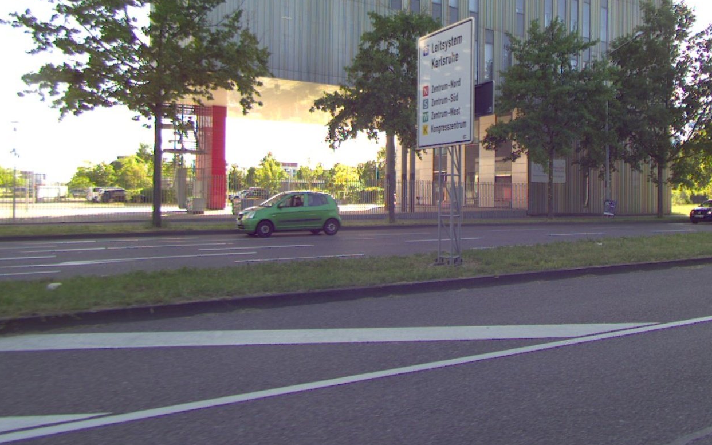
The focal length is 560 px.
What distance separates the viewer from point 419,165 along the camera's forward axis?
4972 cm

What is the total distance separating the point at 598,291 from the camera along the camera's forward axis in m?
7.71

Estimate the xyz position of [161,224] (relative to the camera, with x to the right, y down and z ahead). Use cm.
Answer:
(-666, 3, 2018)

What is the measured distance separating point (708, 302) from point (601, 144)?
31.1 m

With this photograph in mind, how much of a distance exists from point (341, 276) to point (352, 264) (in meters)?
1.36

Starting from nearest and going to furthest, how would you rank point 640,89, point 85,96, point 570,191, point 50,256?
point 50,256 < point 85,96 < point 640,89 < point 570,191

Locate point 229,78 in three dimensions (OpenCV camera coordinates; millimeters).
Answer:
(-5353, -5926, 24250)

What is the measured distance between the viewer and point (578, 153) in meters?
34.7

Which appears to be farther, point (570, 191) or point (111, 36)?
point (570, 191)

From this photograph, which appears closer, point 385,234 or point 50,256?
point 50,256

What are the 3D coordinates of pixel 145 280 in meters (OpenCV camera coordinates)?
(-2.63, 0.70, 7.44)

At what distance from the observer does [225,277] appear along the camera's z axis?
298 inches

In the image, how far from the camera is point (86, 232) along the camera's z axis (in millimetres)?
18812

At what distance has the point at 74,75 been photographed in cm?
2000

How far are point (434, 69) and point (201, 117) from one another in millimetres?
33304

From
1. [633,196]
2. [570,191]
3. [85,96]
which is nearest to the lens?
[85,96]

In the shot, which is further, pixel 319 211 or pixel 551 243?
pixel 319 211

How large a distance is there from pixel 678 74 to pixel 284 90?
76.8 ft

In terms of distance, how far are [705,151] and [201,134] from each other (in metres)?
35.8

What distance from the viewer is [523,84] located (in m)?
28.3

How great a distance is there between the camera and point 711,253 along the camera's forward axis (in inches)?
439

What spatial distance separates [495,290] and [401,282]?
1320mm

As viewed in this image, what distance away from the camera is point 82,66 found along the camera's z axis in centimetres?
1927
